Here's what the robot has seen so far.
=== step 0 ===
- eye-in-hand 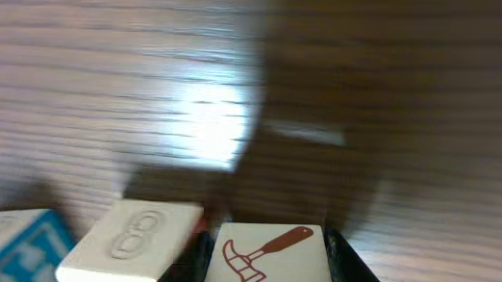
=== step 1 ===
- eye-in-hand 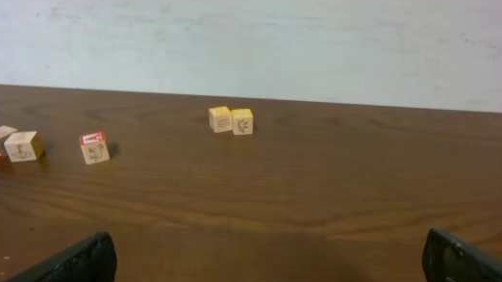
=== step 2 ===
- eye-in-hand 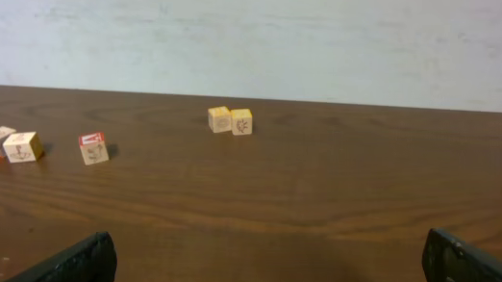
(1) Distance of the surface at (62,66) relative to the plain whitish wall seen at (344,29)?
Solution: 52.5 centimeters
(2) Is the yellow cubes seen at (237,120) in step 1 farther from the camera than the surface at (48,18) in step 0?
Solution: yep
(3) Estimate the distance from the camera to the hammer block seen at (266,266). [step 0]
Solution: 7.9 centimeters
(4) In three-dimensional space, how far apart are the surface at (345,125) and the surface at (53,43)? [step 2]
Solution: 54.8 centimeters
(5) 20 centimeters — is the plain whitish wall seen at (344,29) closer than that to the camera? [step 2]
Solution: nope
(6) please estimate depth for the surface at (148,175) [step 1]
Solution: 39.3 centimeters
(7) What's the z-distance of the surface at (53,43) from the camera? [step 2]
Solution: 58.6 centimeters
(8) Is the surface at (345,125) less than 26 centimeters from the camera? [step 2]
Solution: nope
